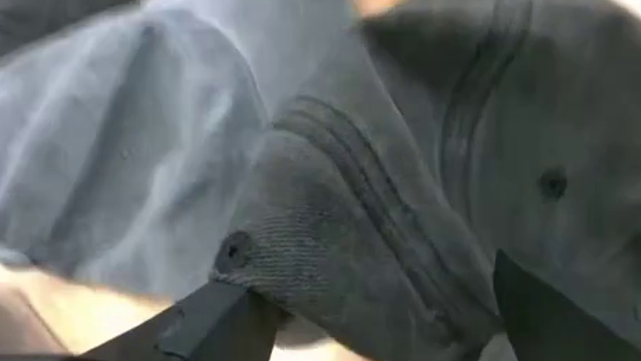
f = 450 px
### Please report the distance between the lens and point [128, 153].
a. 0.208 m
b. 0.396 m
a

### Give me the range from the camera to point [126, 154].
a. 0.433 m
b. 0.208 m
b

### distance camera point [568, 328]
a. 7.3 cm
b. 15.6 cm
a

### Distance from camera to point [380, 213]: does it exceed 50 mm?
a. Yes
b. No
a

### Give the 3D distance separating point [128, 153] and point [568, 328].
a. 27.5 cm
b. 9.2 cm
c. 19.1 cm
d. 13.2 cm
c

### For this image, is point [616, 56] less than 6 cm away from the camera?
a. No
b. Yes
a

